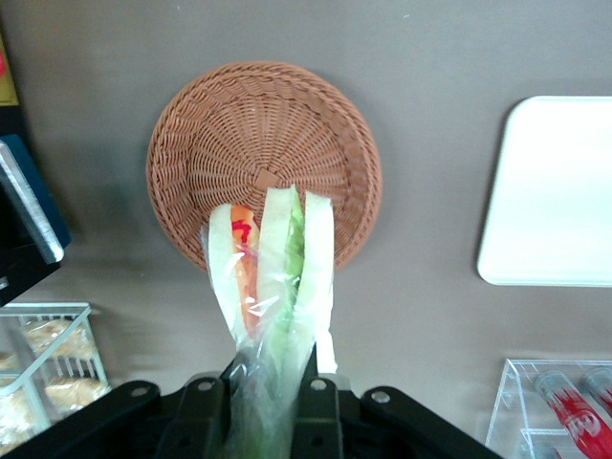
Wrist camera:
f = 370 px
What's the distance to the basket at [263, 154] from the camera position, in inches? Answer in JSON.
Answer: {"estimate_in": 19.2}
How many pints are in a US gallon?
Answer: 8 pints
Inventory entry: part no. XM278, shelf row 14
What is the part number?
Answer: XM278
How far away does the tray at [555, 191] sit from the point where this was shot, in inches? Answer in JSON.
Answer: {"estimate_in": 19.7}
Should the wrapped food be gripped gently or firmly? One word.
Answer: Gently
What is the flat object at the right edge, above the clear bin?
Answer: A white tray or board
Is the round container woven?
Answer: Yes, it's woven.
